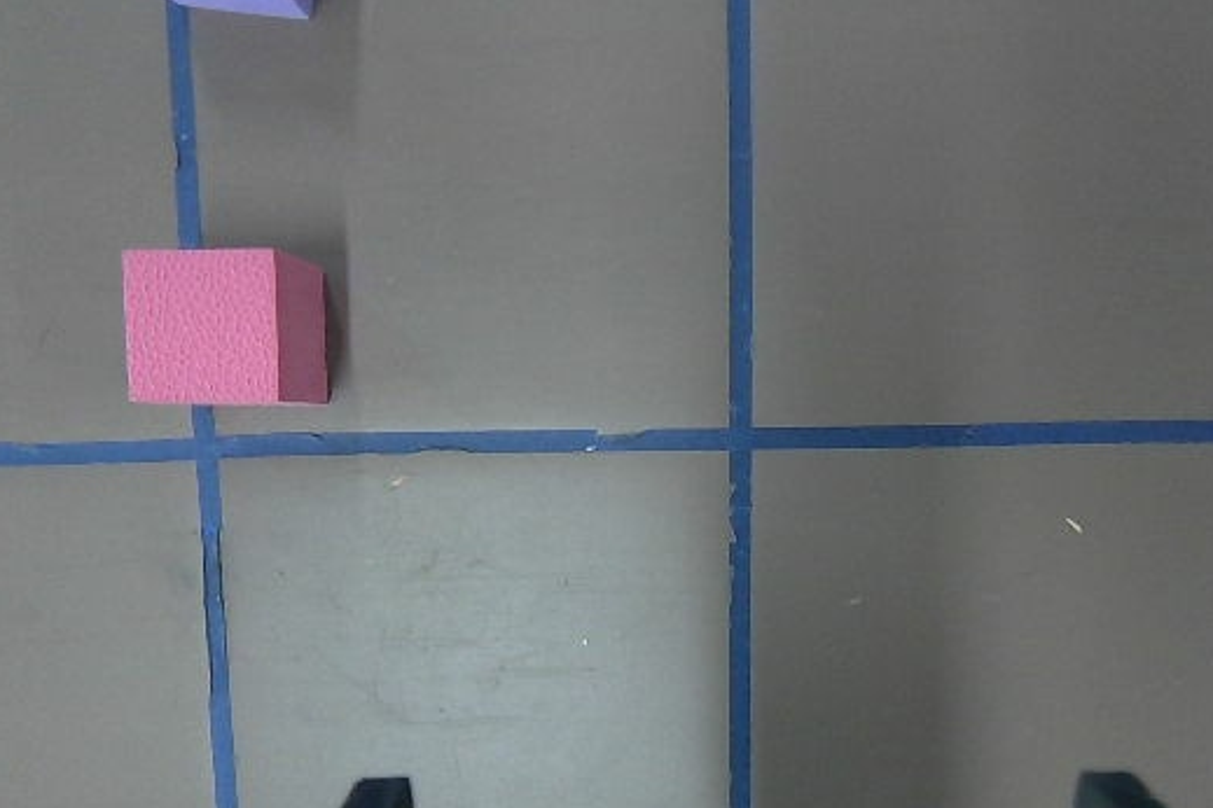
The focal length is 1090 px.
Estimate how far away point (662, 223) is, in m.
0.47
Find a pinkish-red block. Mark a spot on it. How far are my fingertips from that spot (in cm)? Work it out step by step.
Where the fingertips would meet: pixel (743, 797), depth: about 15.9 cm
Pinkish-red block: pixel (220, 323), depth: about 42.6 cm
Ahead = object depth - fingertip depth = 42.6 - 15.9 = 26.7 cm
Right of the fingertips: about -18.5 cm
Down from the fingertips: about -12.0 cm
Total distance = sqrt(ahead^2 + right^2 + down^2) = sqrt(26.7^2 + (-18.5)^2 + (-12.0)^2) = 34.6 cm
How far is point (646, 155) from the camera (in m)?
0.47
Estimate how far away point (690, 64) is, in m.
0.47
